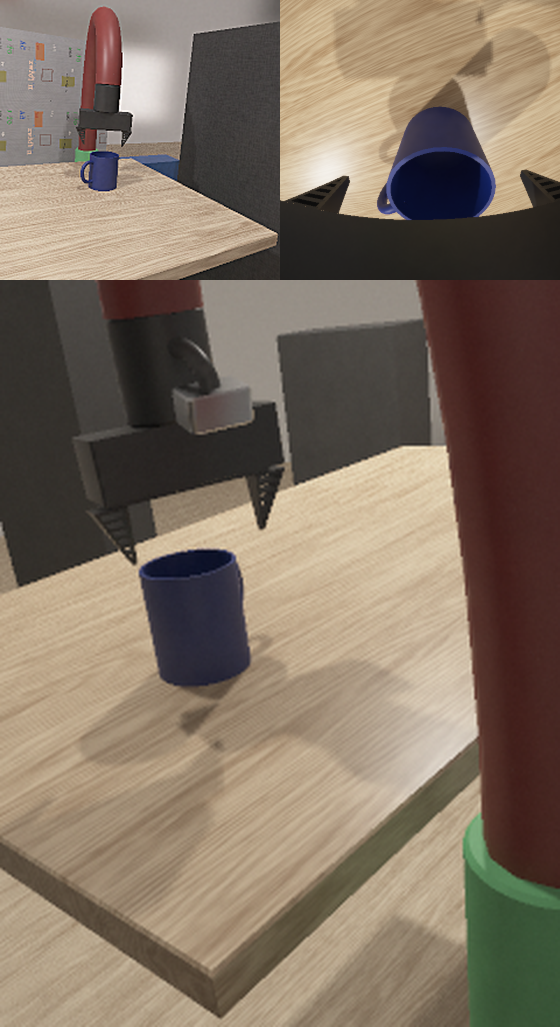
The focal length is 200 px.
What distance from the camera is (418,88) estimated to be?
0.671ft

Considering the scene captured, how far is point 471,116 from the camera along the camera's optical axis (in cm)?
21.4

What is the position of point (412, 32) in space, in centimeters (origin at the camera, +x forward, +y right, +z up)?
(18.0, -0.8, 10.5)

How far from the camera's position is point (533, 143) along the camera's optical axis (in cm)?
22.4

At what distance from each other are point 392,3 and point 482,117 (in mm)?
153

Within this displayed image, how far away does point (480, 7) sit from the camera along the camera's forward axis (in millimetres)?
164

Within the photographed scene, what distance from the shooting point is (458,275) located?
0.139 ft

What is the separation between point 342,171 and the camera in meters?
0.259

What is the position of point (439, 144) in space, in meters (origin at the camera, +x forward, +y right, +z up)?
(0.133, 0.013, -0.003)

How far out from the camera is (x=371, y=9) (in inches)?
6.78

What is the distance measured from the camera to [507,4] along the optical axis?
0.523ft

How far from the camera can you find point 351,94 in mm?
213

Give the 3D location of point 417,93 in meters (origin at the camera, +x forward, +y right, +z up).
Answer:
(0.207, -0.003, 0.048)
